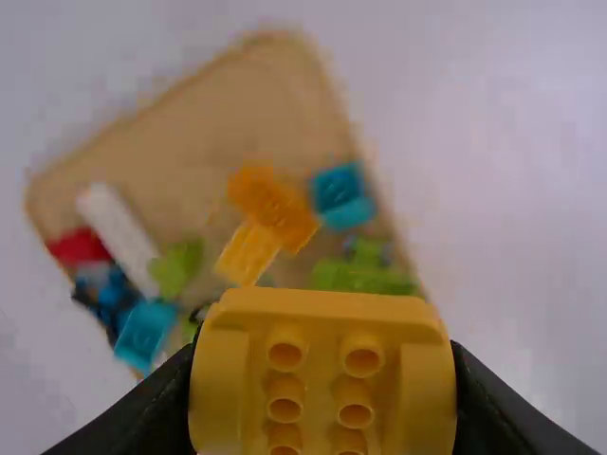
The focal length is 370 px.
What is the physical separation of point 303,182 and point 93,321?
0.244m

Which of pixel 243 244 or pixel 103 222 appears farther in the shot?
pixel 103 222

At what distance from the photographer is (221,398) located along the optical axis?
65 mm

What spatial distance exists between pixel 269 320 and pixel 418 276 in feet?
0.694

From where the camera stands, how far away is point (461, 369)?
0.248 ft

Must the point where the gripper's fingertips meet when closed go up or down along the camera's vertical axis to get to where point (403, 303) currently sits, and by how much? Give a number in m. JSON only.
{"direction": "up", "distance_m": 0.018}

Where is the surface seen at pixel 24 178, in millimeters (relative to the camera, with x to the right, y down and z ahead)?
(-236, -43, 301)

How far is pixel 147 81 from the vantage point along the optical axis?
25.6cm

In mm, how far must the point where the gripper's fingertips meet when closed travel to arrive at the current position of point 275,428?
18

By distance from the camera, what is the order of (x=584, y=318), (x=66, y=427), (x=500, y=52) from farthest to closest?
(x=66, y=427) → (x=584, y=318) → (x=500, y=52)

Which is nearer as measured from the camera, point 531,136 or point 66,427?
point 531,136

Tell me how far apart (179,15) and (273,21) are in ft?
0.209

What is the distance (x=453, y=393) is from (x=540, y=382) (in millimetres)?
268

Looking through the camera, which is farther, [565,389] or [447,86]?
[565,389]

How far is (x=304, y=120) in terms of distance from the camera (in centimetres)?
24.6

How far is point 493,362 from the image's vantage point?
28.2cm

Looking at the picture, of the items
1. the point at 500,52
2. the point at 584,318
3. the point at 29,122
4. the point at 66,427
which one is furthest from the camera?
the point at 66,427

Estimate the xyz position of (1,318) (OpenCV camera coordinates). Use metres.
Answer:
(-0.303, 0.085, 0.358)

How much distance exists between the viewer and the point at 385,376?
0.080 metres

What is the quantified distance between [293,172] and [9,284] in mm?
296

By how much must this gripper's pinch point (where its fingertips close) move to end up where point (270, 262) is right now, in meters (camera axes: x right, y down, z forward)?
(-0.029, -0.013, 0.165)

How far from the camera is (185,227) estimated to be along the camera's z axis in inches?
11.29

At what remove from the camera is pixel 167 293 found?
0.939 feet

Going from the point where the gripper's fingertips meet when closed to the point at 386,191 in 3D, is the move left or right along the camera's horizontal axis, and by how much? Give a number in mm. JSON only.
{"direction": "right", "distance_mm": 51}

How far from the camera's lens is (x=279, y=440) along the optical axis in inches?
3.25

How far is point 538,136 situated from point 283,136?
0.530 ft

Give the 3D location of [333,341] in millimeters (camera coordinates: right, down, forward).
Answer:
(5, 23, 77)
